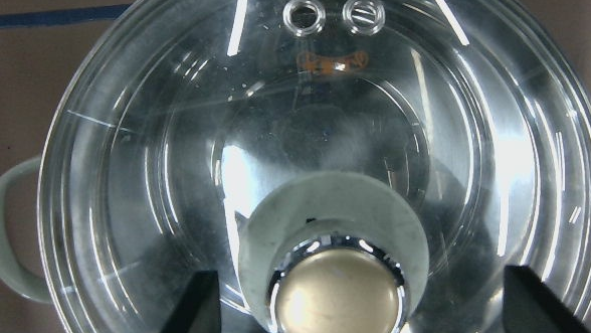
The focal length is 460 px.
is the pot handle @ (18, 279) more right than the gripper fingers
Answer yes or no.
No
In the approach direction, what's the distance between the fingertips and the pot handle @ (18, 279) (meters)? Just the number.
0.046
